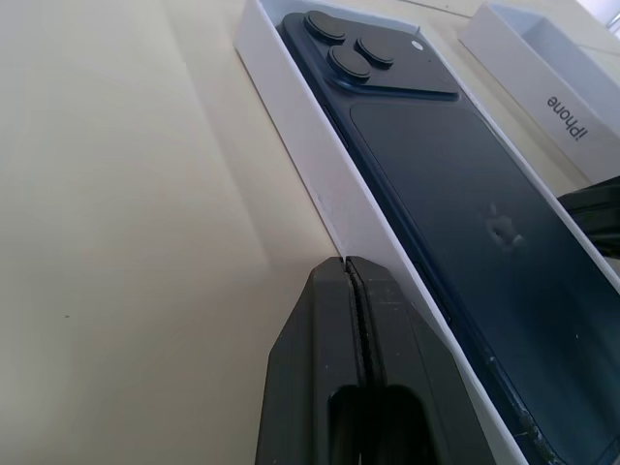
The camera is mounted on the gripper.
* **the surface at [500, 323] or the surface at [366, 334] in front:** The surface at [366, 334]
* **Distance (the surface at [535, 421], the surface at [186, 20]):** 6 inches
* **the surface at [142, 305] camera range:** 3 inches
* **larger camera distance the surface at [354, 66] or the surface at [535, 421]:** The surface at [354, 66]
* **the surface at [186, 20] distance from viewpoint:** 6 inches
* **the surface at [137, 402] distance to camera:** 3 inches
